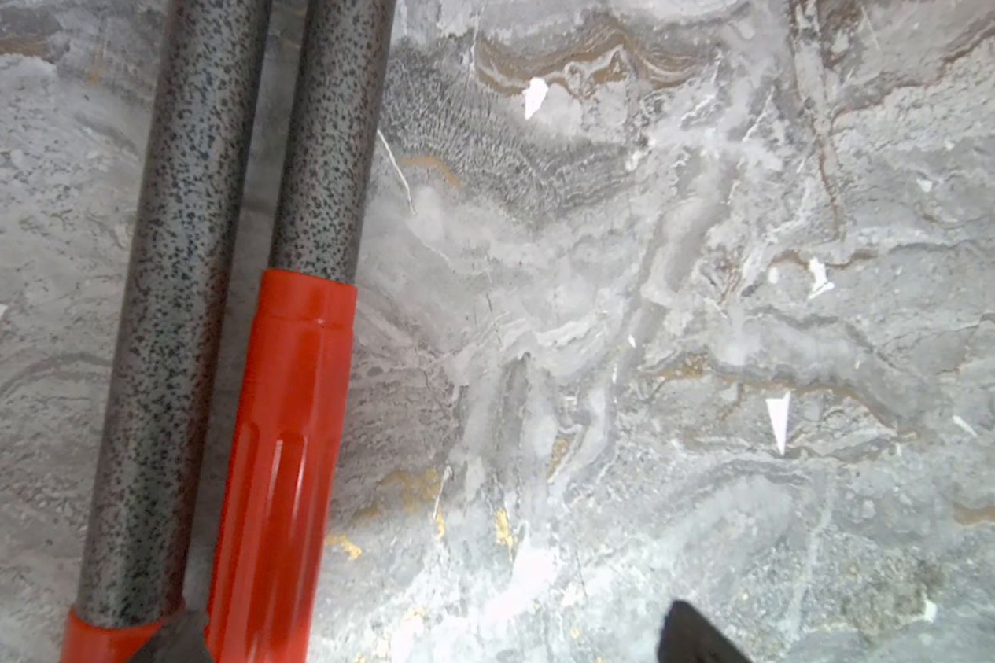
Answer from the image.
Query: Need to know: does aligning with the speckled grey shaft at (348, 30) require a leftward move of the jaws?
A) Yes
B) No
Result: A
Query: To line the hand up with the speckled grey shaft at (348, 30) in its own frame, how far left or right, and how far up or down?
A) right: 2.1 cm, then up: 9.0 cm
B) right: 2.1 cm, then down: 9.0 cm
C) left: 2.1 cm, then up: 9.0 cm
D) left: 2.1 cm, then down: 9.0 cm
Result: C
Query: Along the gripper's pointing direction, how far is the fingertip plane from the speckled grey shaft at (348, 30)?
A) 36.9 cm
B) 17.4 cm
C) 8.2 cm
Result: C
